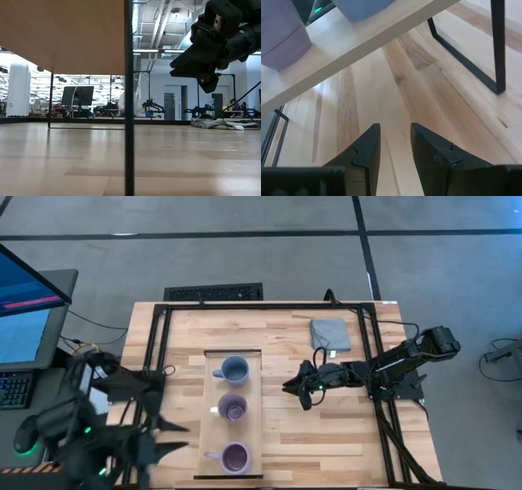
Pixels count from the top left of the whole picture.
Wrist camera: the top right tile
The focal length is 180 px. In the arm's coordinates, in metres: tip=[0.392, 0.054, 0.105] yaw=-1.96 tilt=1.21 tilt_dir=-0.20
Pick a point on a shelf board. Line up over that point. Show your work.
Shelf board: at (340, 60)
Going straight down, the gripper lands at: (438, 191)
Offset right in the picture ≈ -0.041 m
Offset up in the picture ≈ 0.075 m
Picture right, in the arm's axes = (cos(yaw), sin(yaw)) = (cos(-1.96), sin(-1.96)) = (-0.379, -0.925)
Picture up, in the arm's axes = (-sin(yaw), cos(yaw)) = (0.925, -0.379)
Move = offset right × picture right + offset up × picture up = -0.041 × (-0.379, -0.925) + 0.075 × (0.925, -0.379) = (0.085, 0.010) m
New position = tip + move = (0.392, 0.054) + (0.085, 0.010) = (0.477, 0.064) m
Distance to move = √(0.085² + 0.010²) = 0.086 m
Already lined up (within 0.02 m)? 0.086 ≥ 0.02, so no
